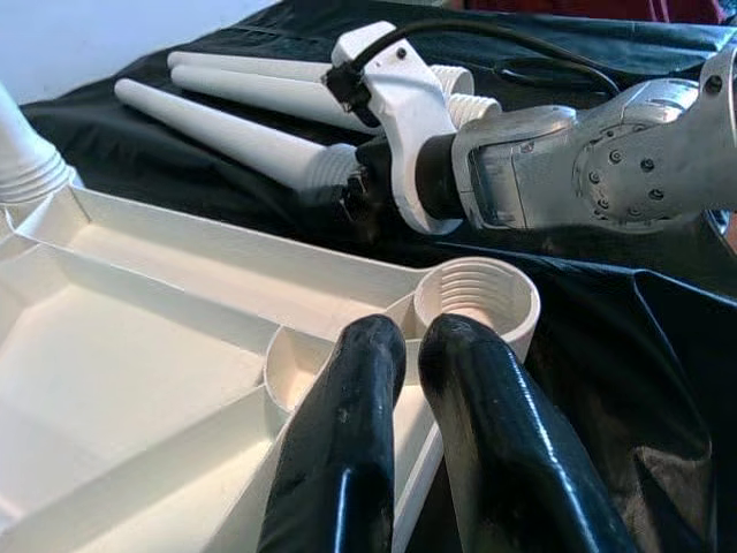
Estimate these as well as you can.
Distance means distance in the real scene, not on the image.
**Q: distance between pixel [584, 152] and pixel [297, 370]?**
The vector from pixel [584, 152] to pixel [297, 370] has a length of 162 mm.

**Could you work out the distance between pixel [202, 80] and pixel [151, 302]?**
The distance from pixel [202, 80] to pixel [151, 302] is 347 mm.

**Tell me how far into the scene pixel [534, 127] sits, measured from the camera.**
The camera is separated from pixel [534, 127] by 221 mm.

